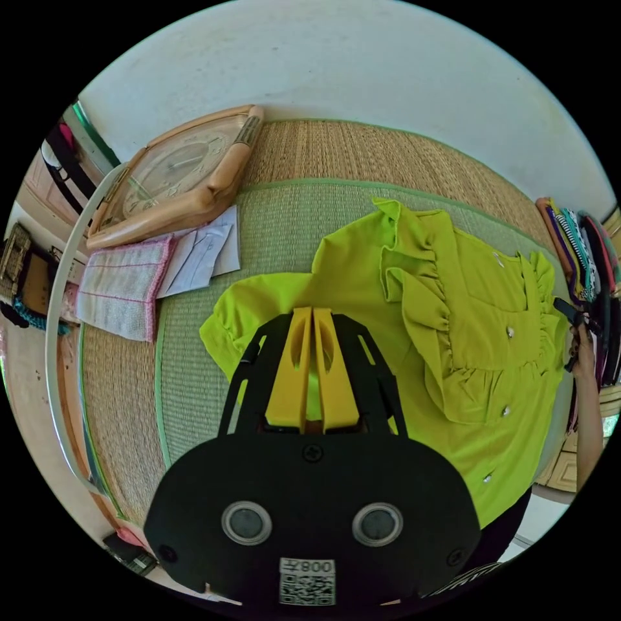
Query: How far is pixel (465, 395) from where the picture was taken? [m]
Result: 0.182 m.
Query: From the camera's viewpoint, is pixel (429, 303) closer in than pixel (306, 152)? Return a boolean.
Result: True
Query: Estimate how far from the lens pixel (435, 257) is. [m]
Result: 0.211 m.
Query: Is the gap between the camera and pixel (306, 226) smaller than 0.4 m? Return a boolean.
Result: True
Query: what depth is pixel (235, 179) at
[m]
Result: 0.201 m.
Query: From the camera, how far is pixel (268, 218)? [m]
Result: 0.235 m.
